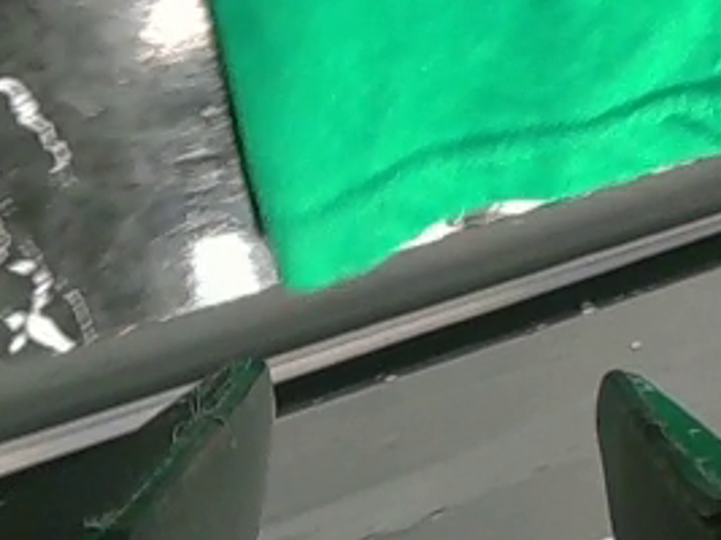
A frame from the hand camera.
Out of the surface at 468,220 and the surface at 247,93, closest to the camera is the surface at 247,93.
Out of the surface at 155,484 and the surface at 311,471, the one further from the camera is the surface at 311,471.
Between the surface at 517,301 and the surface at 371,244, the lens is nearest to the surface at 371,244.
